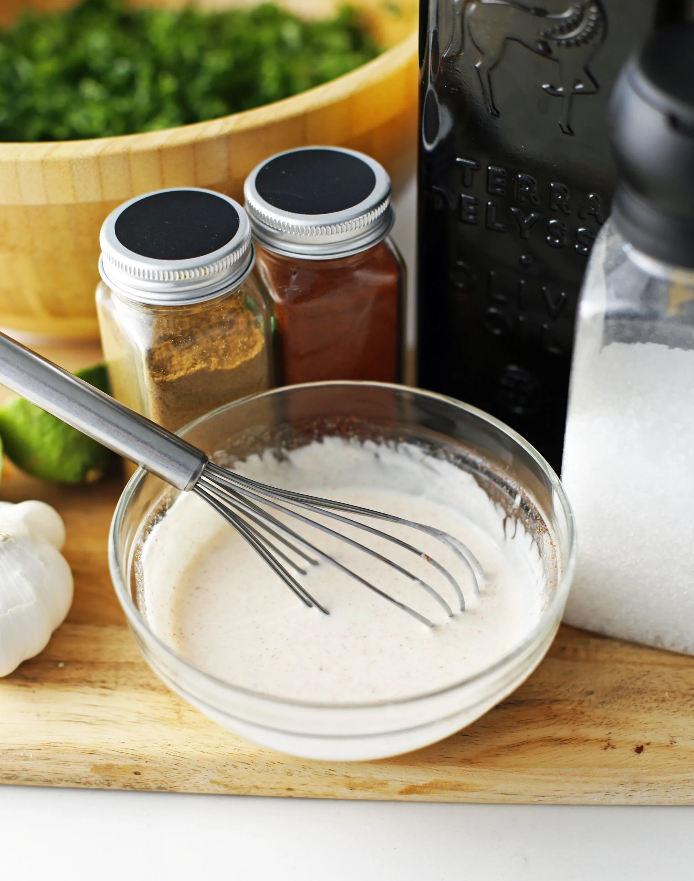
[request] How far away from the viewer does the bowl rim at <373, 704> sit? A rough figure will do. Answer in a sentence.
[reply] Its depth is about 0.42 metres.
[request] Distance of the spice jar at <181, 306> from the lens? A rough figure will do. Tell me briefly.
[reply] Roughly 0.47 metres.
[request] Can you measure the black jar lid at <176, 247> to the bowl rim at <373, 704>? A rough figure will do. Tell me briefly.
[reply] Close to 0.15 metres.
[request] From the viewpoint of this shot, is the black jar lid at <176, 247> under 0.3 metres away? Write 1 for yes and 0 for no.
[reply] 0
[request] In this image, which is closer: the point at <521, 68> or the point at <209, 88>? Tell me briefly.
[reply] The point at <521, 68>, it seems.
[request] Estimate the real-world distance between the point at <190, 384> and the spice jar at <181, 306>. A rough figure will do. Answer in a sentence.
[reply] I get 0.03 metres.
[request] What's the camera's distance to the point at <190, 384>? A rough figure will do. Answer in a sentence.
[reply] It's roughly 0.50 metres from the lens.
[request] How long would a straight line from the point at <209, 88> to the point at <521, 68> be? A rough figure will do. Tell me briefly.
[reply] Straight line: 0.20 metres.
